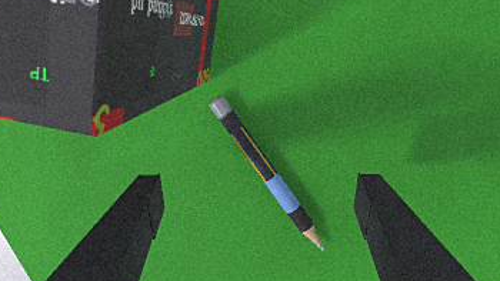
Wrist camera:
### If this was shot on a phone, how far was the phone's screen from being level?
16°

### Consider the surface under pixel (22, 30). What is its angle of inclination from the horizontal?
0°

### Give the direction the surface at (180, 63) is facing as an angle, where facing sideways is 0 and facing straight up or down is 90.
0°

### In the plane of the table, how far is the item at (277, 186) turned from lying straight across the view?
55°

